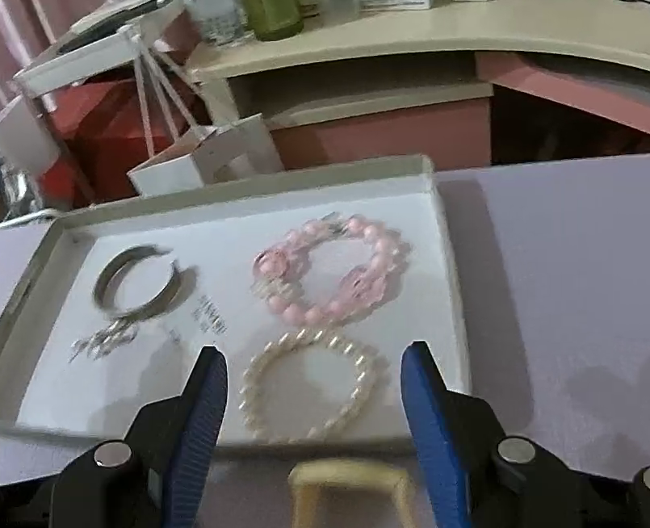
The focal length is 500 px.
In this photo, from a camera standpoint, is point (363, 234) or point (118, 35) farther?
point (118, 35)

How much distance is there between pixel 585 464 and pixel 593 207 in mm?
169

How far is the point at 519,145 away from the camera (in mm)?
858

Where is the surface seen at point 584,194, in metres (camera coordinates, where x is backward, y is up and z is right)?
(-0.295, 0.043, 0.171)

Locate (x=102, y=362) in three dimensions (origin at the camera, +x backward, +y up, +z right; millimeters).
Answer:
(-284, -63, -137)

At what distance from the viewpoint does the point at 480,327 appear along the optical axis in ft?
0.817

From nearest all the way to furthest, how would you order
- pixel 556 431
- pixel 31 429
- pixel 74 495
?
1. pixel 74 495
2. pixel 556 431
3. pixel 31 429

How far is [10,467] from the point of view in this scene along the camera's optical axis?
0.241 m

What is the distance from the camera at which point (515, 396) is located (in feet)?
0.715

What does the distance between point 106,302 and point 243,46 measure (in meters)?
0.440

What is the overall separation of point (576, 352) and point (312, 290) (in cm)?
15.1

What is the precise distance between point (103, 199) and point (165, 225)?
1.497 feet

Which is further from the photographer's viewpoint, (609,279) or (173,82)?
(173,82)

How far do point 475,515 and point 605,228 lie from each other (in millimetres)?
258

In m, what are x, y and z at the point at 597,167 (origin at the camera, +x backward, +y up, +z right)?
(-0.309, 0.065, 0.193)

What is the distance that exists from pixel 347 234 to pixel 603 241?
0.524 ft

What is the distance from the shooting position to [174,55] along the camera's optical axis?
610 mm

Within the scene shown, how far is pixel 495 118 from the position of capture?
676mm

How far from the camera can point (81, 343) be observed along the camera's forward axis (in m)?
0.299

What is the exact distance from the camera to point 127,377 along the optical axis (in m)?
0.273

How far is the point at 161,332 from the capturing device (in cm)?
29.2

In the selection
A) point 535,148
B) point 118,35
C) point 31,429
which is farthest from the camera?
point 535,148

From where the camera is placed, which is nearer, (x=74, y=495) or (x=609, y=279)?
(x=74, y=495)
